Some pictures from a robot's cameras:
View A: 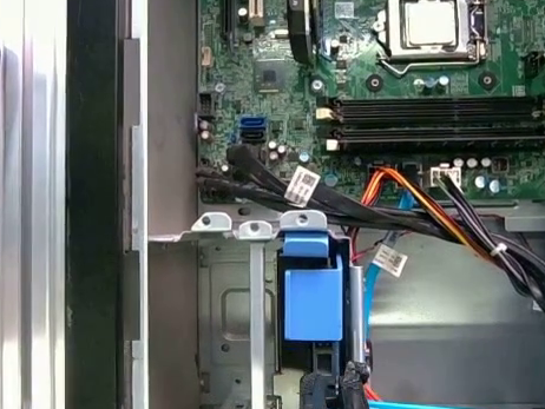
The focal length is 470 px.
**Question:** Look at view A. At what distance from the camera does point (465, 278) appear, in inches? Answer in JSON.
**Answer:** {"value_in": 12.4}

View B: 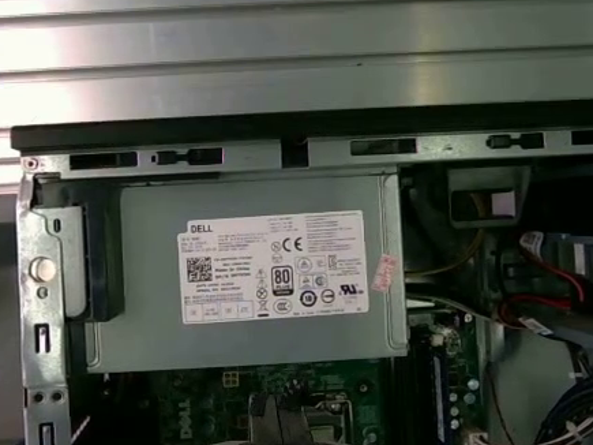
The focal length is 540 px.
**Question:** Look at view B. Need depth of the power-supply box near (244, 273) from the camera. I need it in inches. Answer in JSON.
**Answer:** {"value_in": 8.8}

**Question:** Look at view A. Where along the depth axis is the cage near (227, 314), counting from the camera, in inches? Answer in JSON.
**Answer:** {"value_in": 12.9}

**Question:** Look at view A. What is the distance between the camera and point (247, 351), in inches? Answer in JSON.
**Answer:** {"value_in": 12.7}

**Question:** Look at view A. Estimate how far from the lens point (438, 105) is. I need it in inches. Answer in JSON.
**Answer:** {"value_in": 11.8}

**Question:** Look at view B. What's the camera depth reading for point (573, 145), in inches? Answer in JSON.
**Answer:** {"value_in": 9.0}

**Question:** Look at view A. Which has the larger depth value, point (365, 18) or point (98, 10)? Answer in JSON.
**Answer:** {"value": "point (365, 18)"}

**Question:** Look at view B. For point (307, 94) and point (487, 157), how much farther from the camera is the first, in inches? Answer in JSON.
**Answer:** {"value_in": 6.3}

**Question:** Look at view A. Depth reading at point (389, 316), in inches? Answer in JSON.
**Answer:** {"value_in": 12.6}

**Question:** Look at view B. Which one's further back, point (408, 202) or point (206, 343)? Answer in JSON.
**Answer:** {"value": "point (408, 202)"}

